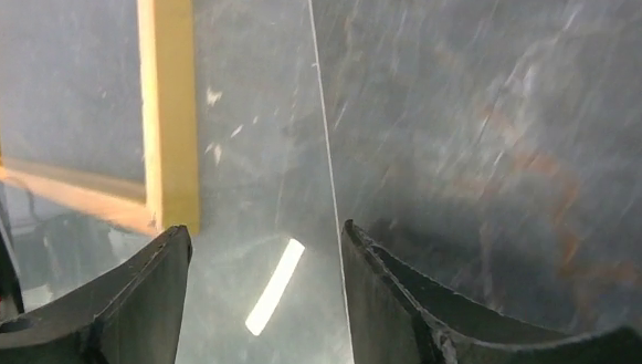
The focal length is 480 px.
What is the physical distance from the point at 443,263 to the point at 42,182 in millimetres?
309

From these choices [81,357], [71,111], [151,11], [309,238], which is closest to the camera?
[81,357]

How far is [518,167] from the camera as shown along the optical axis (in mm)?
122

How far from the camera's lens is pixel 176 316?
0.119 metres

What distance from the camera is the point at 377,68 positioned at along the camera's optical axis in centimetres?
14.6

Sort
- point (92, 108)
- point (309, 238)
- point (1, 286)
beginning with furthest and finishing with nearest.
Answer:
1. point (1, 286)
2. point (92, 108)
3. point (309, 238)

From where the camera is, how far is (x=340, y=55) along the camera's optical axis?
0.509 feet

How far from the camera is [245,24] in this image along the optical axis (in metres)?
0.185

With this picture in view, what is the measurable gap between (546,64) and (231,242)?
0.139 m

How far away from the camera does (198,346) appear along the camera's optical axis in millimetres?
235

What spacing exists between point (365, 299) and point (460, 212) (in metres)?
0.041

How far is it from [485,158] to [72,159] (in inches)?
12.10

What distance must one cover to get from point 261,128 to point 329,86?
0.126ft

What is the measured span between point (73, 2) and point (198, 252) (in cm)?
20.3

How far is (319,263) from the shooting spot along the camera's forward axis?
6.73 inches

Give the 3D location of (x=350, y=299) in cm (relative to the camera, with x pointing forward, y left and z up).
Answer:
(12.8, -0.8, -3.1)

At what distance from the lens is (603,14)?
0.107m

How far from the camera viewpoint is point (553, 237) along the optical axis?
118mm

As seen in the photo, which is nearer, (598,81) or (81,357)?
(81,357)

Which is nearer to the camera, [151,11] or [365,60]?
[365,60]

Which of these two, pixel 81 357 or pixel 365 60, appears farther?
pixel 365 60

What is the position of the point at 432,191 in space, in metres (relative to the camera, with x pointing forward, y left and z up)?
(0.138, -0.031, -0.003)

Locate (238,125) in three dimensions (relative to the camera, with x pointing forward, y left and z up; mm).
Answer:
(195, 34, 23)
